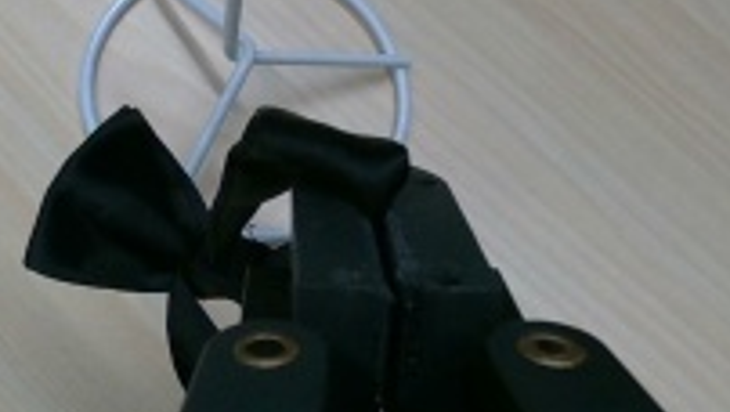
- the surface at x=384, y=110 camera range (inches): 13.3
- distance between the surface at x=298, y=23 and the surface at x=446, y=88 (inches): 2.8
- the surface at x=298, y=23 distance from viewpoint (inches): 13.5
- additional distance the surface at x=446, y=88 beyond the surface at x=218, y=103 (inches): 2.2
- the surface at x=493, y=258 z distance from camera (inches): 12.7
